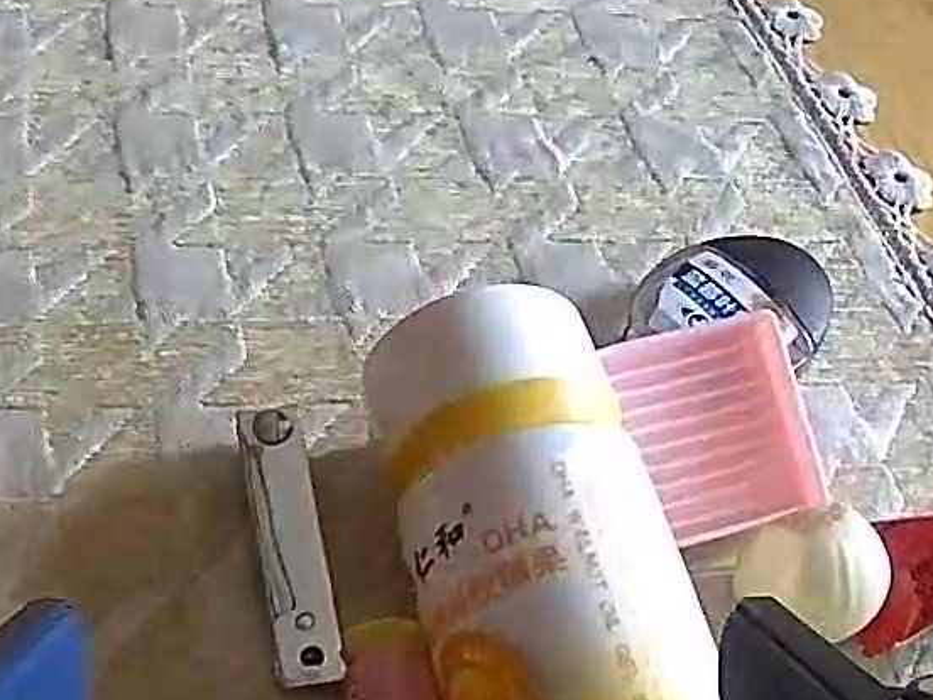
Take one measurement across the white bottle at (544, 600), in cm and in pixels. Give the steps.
Real size: about 4.2 cm
Endpoints: (429, 642), (678, 553)
Apparent size = sqrt((678 - 429)^2 + (642 - 553)^2) = 264 px
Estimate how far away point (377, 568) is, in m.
0.24
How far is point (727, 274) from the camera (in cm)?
27.3
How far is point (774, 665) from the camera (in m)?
0.12
